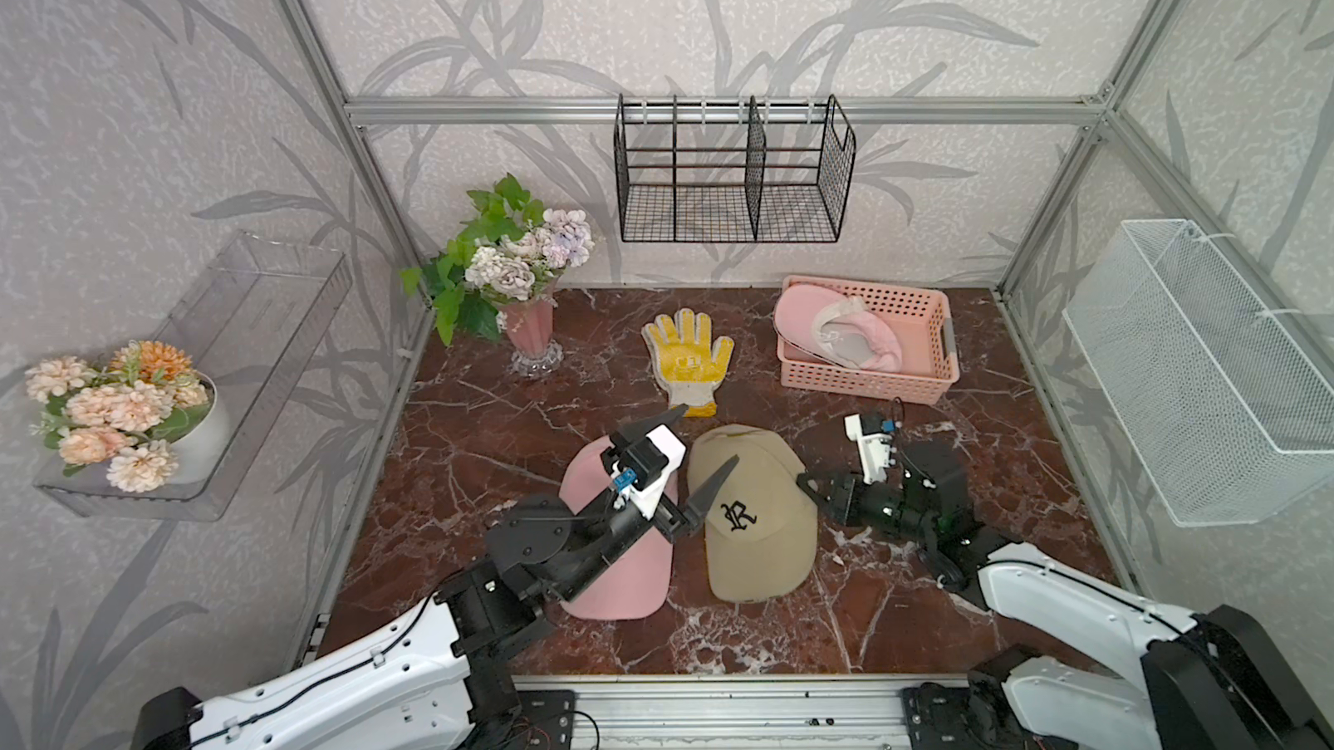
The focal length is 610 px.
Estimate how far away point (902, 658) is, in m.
0.805
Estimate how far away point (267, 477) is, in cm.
83.6
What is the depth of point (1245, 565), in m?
0.752
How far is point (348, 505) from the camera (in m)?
0.991
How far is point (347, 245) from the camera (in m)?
1.016
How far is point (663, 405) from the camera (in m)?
1.056
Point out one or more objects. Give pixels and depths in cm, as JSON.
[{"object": "green and lilac flower bouquet", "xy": [505, 265], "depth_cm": 84.3}, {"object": "pink glass vase", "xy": [530, 323], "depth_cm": 98.9}]
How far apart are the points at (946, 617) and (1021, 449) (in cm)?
32.5
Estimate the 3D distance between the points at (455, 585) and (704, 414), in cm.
56.6
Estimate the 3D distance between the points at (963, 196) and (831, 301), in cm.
31.2
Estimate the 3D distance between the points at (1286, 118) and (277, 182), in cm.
126.0
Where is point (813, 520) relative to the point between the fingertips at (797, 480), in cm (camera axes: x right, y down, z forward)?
1.7, 4.8, -2.4
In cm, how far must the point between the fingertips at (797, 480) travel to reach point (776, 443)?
5.9
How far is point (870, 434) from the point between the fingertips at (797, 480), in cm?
12.5
